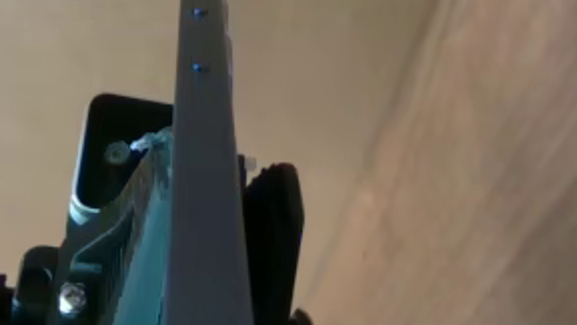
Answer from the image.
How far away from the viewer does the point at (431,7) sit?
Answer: About 48.8 cm
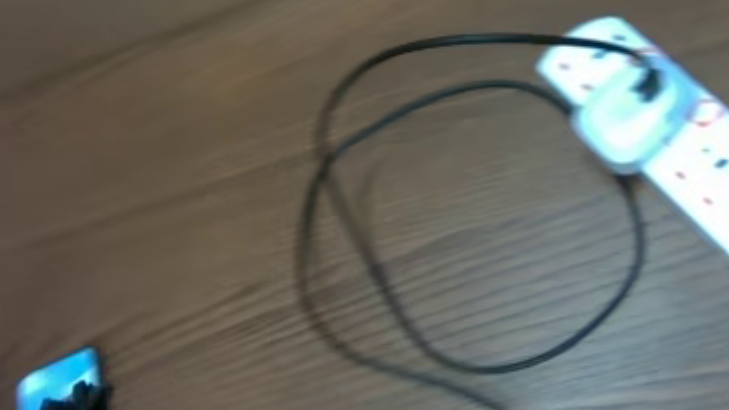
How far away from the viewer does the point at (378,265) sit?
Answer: About 48.0 cm
